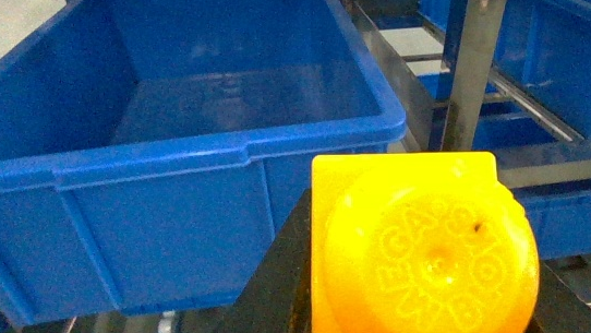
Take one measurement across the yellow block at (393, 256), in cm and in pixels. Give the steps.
Real size ≈ 3.5 cm
Edges: (312, 256), (538, 256)
Size in the image = 538 - 312 = 226 px
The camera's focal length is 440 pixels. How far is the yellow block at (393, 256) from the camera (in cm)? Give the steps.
Depth = focal length × real size / size in the image = 440 × 3.5 / 226 = 6.8 cm
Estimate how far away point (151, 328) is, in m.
0.842
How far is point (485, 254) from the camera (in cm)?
6.3
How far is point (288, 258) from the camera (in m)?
0.072
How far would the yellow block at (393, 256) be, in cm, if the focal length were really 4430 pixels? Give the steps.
Depth = focal length × real size / size in the image = 4430 × 3.5 / 226 = 68.6 cm
